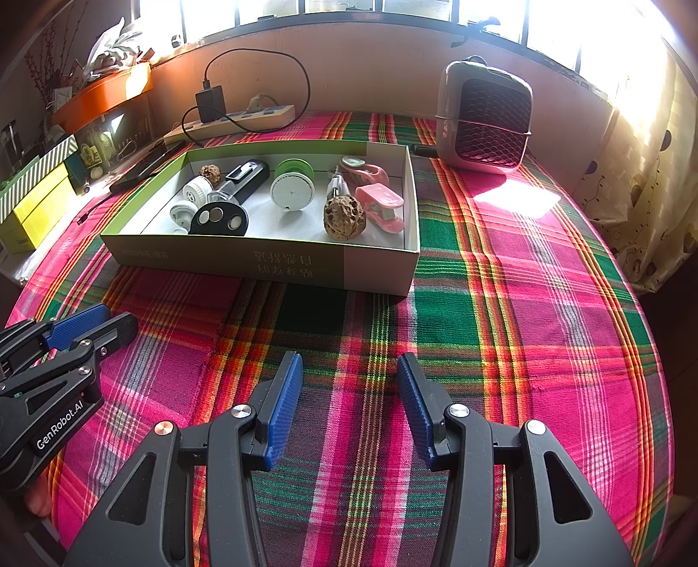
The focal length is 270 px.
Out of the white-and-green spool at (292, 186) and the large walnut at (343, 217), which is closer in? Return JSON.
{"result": "large walnut"}

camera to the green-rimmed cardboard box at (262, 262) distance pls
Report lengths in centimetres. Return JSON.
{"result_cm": 14.7}

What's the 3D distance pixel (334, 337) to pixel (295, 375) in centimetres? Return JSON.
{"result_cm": 3.9}

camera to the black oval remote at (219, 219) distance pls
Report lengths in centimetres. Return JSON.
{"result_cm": 16.7}

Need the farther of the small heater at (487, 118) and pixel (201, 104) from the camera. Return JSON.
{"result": "pixel (201, 104)"}

